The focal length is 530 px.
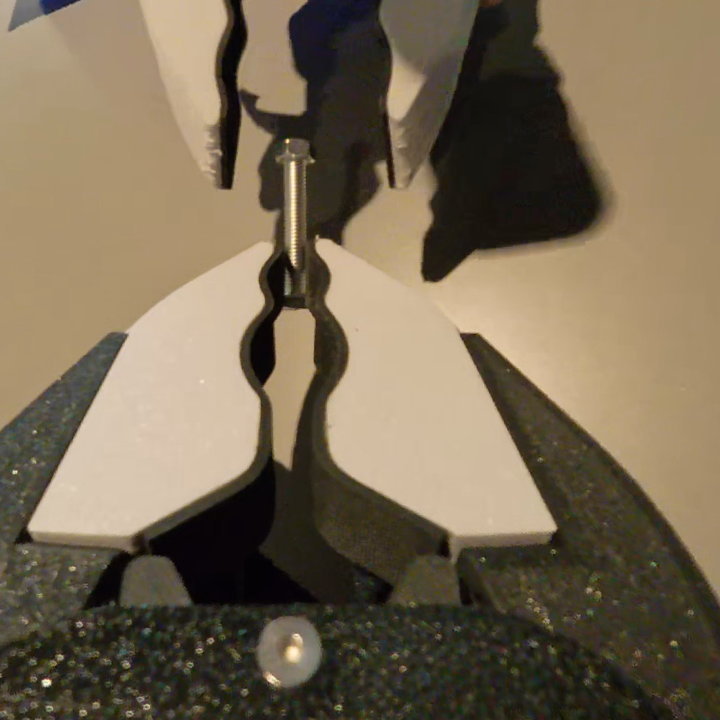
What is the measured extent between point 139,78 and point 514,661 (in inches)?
11.72

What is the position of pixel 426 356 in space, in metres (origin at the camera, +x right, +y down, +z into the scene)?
(0.011, -0.002, 0.095)

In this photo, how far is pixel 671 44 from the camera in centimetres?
18.1

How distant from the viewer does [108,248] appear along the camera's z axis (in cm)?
21.5

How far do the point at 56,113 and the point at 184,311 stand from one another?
24.9 centimetres

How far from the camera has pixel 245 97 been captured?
22.8cm

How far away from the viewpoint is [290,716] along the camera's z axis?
5.0 cm

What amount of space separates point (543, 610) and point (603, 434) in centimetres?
9.4

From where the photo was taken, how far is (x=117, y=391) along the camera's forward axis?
0.266ft

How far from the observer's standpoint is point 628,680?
0.06 metres

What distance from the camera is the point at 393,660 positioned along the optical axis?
54 mm

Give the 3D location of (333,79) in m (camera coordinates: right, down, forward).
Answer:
(-0.012, -0.123, 0.216)

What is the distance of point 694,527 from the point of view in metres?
0.14

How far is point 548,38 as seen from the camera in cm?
19.5

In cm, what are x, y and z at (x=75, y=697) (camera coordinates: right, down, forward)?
(-2.5, 2.9, 4.8)
